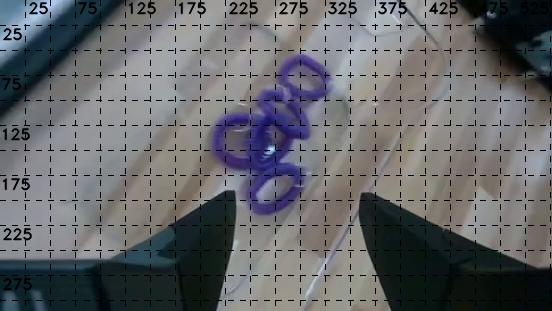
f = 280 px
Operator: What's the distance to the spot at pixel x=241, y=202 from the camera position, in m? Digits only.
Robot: 0.25
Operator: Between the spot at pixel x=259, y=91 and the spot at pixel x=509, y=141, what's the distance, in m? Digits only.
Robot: 0.35
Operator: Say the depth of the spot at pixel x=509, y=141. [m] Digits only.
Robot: 0.37
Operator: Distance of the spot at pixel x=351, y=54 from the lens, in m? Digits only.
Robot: 0.31
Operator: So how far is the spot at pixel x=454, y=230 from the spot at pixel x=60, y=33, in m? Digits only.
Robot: 0.43
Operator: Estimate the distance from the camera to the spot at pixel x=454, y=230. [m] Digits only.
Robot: 0.32
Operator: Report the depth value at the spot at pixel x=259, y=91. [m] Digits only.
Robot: 0.27
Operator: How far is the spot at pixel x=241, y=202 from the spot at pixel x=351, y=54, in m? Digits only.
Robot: 0.20
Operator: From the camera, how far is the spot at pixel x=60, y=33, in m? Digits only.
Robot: 0.22
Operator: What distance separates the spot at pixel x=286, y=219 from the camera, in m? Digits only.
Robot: 0.26
